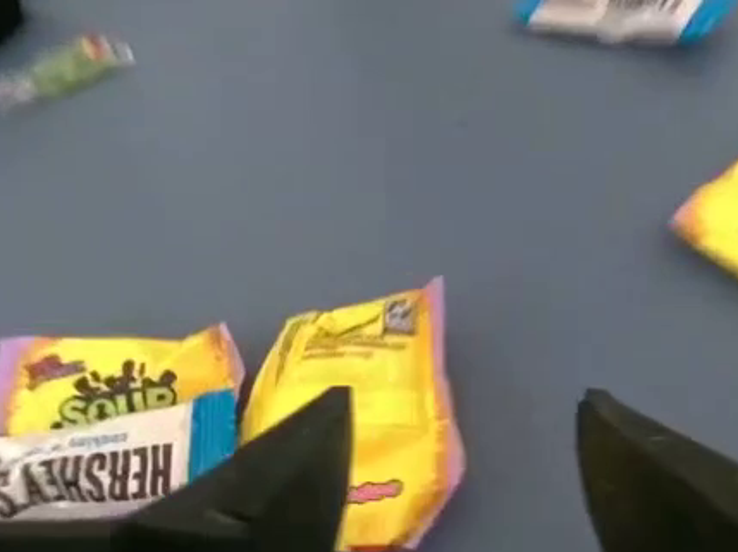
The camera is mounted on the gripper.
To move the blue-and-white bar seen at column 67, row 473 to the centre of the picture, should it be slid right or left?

right

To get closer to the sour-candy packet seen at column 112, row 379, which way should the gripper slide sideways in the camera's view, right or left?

left

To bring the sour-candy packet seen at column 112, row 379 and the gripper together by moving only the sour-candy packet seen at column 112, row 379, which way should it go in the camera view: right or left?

right

